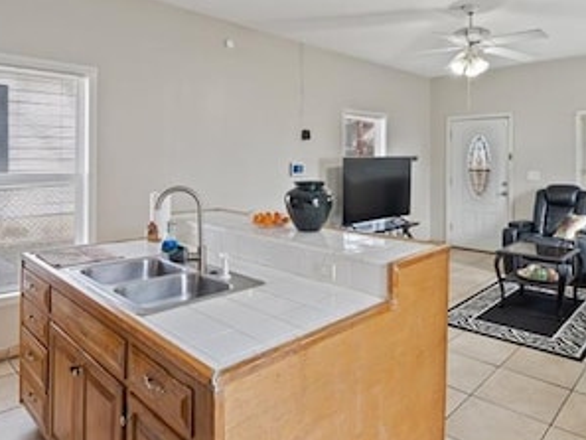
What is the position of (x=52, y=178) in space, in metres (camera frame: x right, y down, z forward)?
(-1.65, -0.33, 3.45)

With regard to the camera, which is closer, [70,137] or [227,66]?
[70,137]

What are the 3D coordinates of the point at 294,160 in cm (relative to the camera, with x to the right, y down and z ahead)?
(5, -68, 507)

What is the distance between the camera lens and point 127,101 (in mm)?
3645

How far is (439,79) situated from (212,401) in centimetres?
644

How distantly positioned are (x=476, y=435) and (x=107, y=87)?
3260 millimetres

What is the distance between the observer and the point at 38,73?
326 centimetres

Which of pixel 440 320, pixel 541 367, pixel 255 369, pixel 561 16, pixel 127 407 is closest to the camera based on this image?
pixel 255 369

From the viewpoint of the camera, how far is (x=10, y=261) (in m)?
3.40

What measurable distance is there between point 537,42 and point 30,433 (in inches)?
204

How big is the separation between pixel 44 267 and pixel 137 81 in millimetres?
1912

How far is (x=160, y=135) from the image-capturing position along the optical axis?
3874 mm

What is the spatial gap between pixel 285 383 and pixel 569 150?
548 cm

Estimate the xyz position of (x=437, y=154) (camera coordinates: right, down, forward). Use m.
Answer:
(2.21, -1.03, 6.86)

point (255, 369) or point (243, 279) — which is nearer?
point (255, 369)

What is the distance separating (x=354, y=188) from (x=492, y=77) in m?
2.63

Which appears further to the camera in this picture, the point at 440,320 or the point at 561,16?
the point at 561,16

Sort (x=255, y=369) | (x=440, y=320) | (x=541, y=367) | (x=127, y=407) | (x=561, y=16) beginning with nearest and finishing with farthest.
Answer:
(x=255, y=369) < (x=127, y=407) < (x=440, y=320) < (x=541, y=367) < (x=561, y=16)

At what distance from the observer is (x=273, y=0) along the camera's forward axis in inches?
141

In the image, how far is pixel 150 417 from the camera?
58.5 inches

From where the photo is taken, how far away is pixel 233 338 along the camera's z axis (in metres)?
1.44

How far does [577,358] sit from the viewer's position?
3178mm

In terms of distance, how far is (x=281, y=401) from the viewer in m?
1.38
